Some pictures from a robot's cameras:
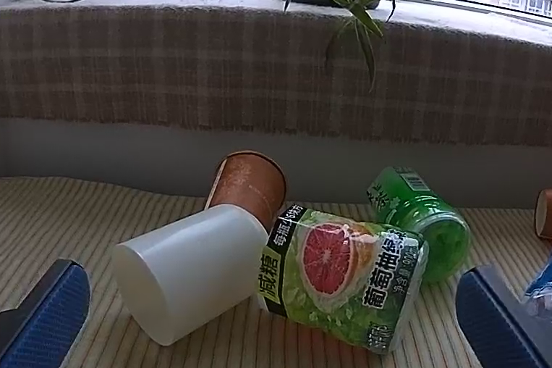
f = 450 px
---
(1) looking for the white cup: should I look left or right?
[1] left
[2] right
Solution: [1] left
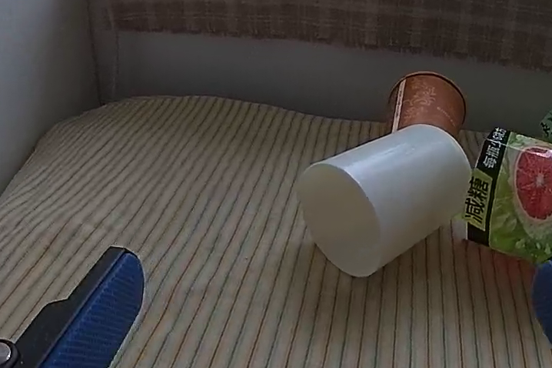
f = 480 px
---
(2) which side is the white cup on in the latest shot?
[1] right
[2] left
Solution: [1] right
